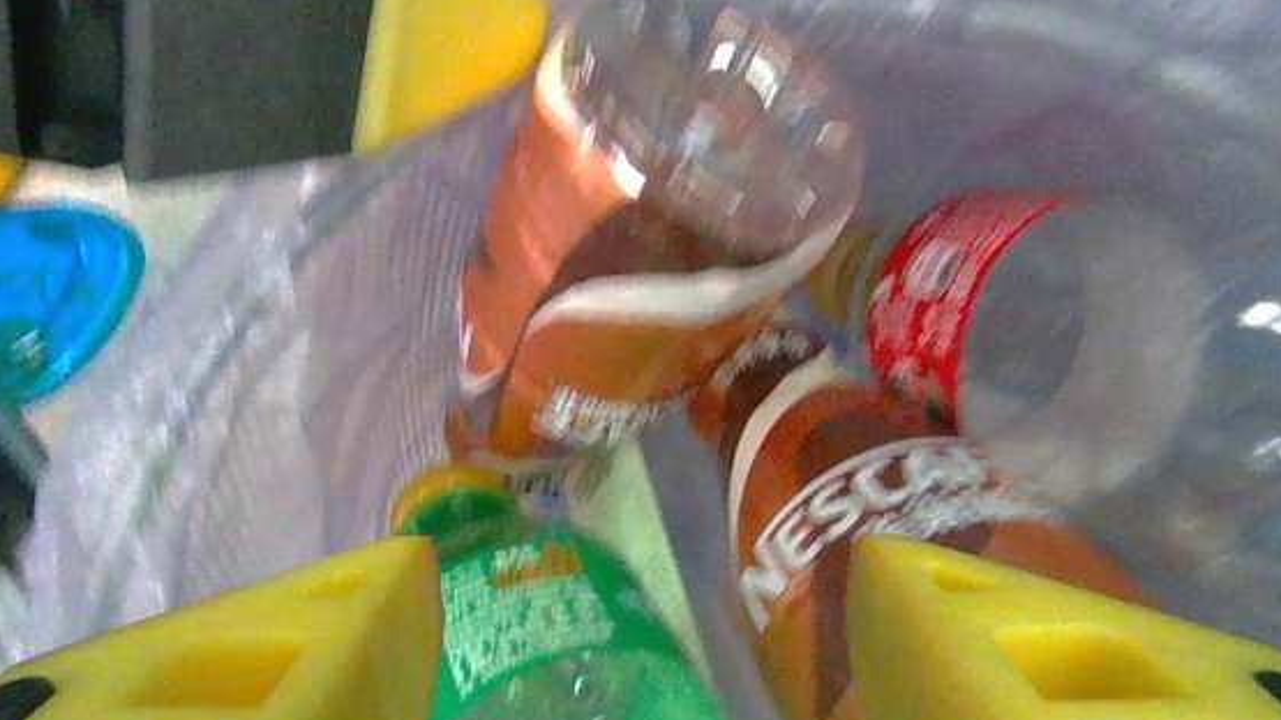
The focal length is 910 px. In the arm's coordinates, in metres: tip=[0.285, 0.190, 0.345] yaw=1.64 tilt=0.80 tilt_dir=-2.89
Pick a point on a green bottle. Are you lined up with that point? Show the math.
Green bottle: at (557, 677)
Spot straight below the gripper: (716, 569)
Offset right in the image ~ -0.021 m
Offset up in the image ~ -0.015 m
Image right, in the arm's axes = (cos(yaw), sin(yaw)) = (cos(1.64), sin(1.64)) = (-0.069, 0.998)
Image up, in the arm's axes = (-sin(yaw), cos(yaw)) = (-0.998, -0.069)
Move = offset right * image right + offset up * image up = -0.021 * (-0.069, 0.998) + (-0.015) * (-0.998, -0.069) = (0.016, -0.020) m
New position = tip + move = (0.285, 0.190) + (0.016, -0.020) = (0.301, 0.170) m
Length of the move = sqrt(0.016**2 + (-0.020)**2) = 0.026 m
Lined up (within 0.02 m)? 0.026 >= 0.02, so no
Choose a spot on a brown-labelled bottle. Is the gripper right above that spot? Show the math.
Brown-labelled bottle: at (811, 465)
Spot straight below the gripper: (716, 569)
Offset right in the image ~ 0.018 m
Offset up in the image ~ 0.018 m
Image right, in the arm's axes = (cos(yaw), sin(yaw)) = (cos(1.64), sin(1.64)) = (-0.069, 0.998)
Image up, in the arm's axes = (-sin(yaw), cos(yaw)) = (-0.998, -0.069)
Move = offset right * image right + offset up * image up = 0.018 * (-0.069, 0.998) + 0.018 * (-0.998, -0.069) = (-0.019, 0.017) m
New position = tip + move = (0.285, 0.190) + (-0.019, 0.017) = (0.266, 0.207) m
Length of the move = sqrt((-0.019)**2 + 0.017**2) = 0.025 m
Lined up (within 0.02 m)? 0.025 >= 0.02, so no
